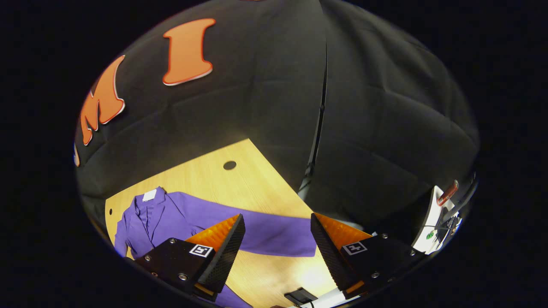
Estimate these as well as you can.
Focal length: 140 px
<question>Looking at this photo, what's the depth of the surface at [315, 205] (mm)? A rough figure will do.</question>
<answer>about 1034 millimetres</answer>
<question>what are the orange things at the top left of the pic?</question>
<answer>cut-out letters</answer>
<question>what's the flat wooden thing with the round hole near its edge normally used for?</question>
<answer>working or putting things on</answer>
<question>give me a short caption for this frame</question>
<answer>Gripper over a purple shirt on a table</answer>
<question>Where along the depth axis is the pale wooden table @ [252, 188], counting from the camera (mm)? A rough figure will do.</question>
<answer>about 423 millimetres</answer>
